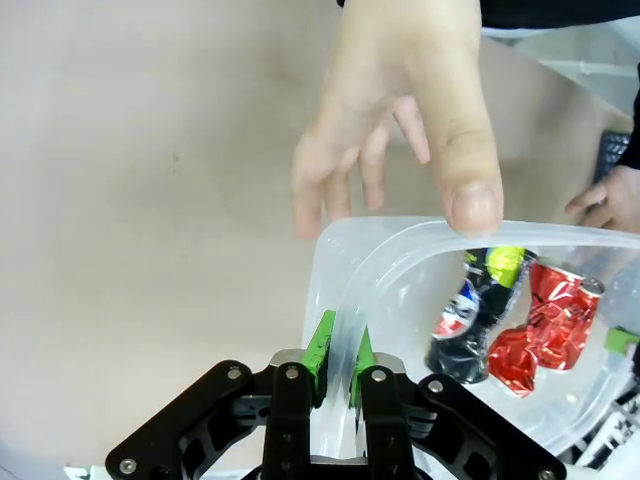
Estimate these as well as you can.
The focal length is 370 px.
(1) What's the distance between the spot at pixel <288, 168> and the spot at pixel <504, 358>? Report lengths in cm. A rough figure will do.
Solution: It's about 25 centimeters.
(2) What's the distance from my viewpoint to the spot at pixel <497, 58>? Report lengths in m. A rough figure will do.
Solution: Its depth is about 0.35 meters.
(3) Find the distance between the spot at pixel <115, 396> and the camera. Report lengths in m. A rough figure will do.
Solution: Roughly 0.35 meters from the viewpoint.
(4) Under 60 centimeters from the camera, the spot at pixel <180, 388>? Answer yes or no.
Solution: yes
